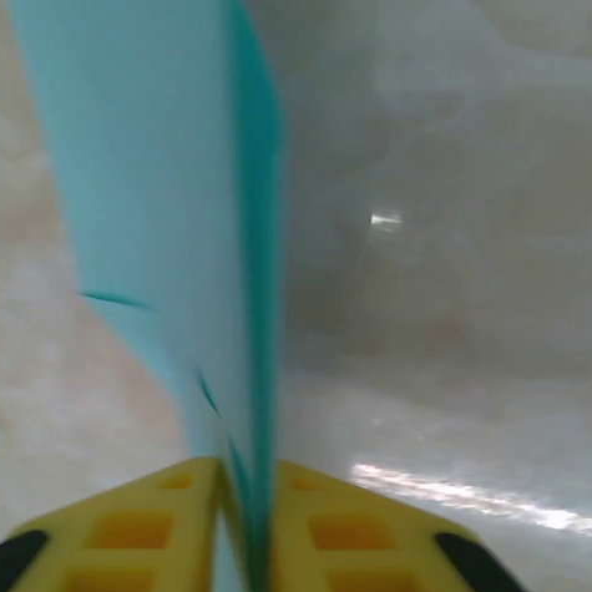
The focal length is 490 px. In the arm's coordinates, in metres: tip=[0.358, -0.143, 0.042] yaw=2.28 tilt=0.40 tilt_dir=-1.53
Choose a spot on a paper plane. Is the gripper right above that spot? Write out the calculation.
Paper plane: pixel (165, 212)
Where the gripper would land: (280, 416)
Error right in the picture ≈ -0.030 m
Error up in the picture ≈ 0.049 m
Picture right, in the arm's axes = (cos(yaw), sin(yaw)) = (cos(2.28), sin(2.28)) = (-0.651, 0.759)
Picture up, in the arm's axes = (-sin(yaw), cos(yaw)) = (-0.759, -0.651)
Move = error right × picture right + error up × picture up = -0.030 × (-0.651, 0.759) + 0.049 × (-0.759, -0.651) = (-0.018, -0.055) m
Goal = tip + move = (0.358, -0.143) + (-0.018, -0.055) = (0.340, -0.198) m
Distance to move = √((-0.018)² + (-0.055)²) = 0.058 m
Lined up (within 0.02 m)? 0.058 ≥ 0.02, so no
